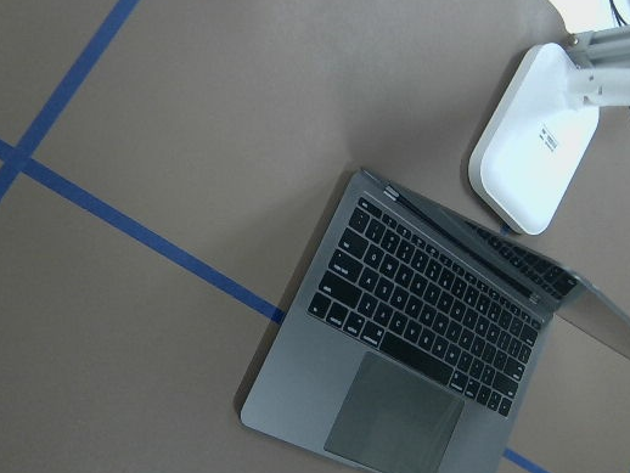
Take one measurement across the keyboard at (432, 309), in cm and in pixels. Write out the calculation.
Real size ≈ 10.3 cm
Edge pixels: (404, 363), (457, 262)
Size in pixels = √((457 − 404)² + (363 − 262)²) = 114 px
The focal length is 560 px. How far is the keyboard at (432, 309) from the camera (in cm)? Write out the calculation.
Distance from the camera = focal length × real size / size in pixels = 560 × 10.3 / 114 = 50.6 cm
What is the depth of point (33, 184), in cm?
33.5
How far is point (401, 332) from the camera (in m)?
0.48
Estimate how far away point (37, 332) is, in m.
0.34
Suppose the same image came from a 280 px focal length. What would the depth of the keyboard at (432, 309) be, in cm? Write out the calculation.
Distance from the camera = focal length × real size / size in pixels = 280 × 10.3 / 114 = 25.3 cm
